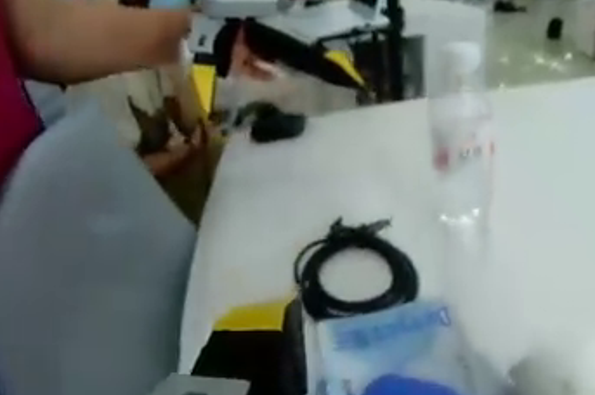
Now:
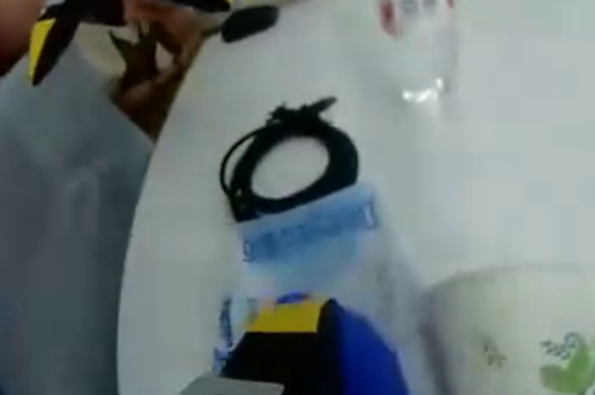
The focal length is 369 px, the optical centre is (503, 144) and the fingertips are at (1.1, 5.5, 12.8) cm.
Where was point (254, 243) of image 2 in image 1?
[343, 337]
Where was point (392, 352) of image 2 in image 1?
out of view
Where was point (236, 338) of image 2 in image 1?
out of view
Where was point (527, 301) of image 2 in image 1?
[589, 354]
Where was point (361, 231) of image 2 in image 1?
[438, 327]
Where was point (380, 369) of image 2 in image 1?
out of view
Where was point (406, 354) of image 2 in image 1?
out of view
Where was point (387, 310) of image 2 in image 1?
[469, 384]
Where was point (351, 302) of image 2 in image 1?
[440, 378]
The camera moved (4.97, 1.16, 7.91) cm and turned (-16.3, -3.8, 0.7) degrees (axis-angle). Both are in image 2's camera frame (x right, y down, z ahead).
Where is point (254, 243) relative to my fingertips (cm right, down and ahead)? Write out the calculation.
In image 1: (343, 337)
Lens distortion: too large to triangulate
Estimated depth ≈ 17.3 cm
Right of the camera ≈ -14.5 cm
Down from the camera ≈ 5.8 cm
From the fingertips = (right, down, depth) − fingertips = (-14.5, 5.8, 17.3) − (1.1, 5.5, 12.8) = (-15.6, 0.3, 4.5) cm
Between the fingers? no
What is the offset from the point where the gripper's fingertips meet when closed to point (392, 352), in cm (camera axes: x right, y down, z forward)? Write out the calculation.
In image 1: out of view, so can't triangulate
Estimated depth ≈ 14.1 cm
Right of the camera ≈ -5.0 cm
Down from the camera ≈ 9.3 cm
From the fingertips = (right, down, depth) − fingertips = (-5.0, 9.3, 14.1) − (1.1, 5.5, 12.8) = (-6.1, 3.8, 1.3) cm
Between the fingers? no
